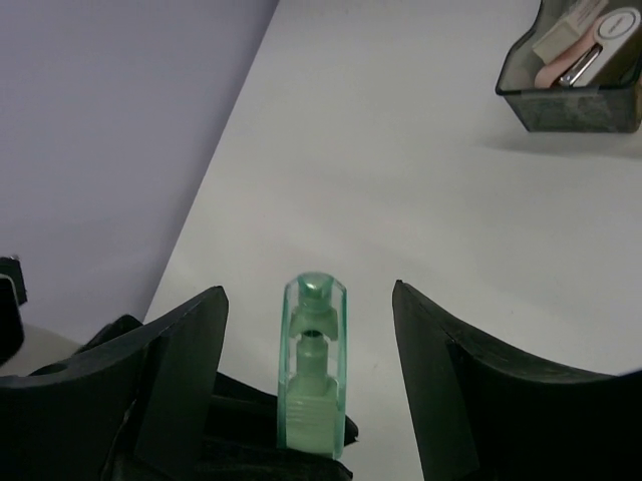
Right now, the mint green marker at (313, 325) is 0.01 metres from the gripper tips.
